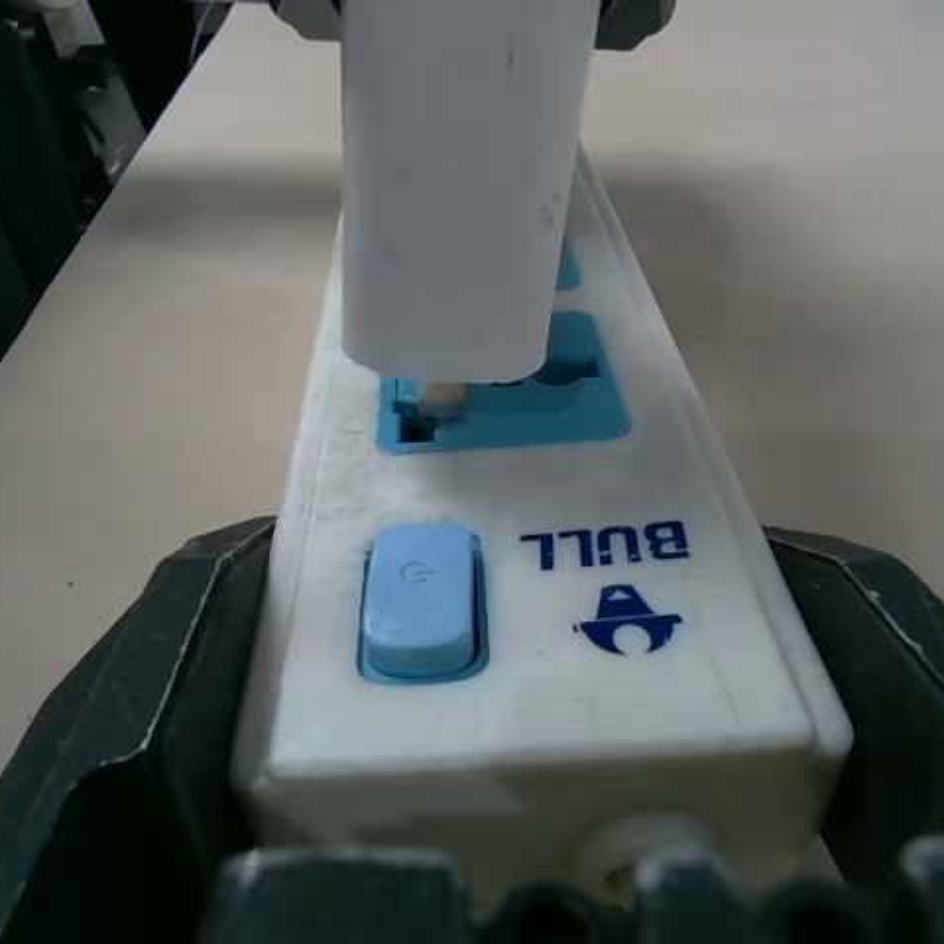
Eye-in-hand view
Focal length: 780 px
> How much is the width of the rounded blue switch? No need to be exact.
about 11 mm
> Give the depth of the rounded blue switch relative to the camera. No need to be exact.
about 76 mm
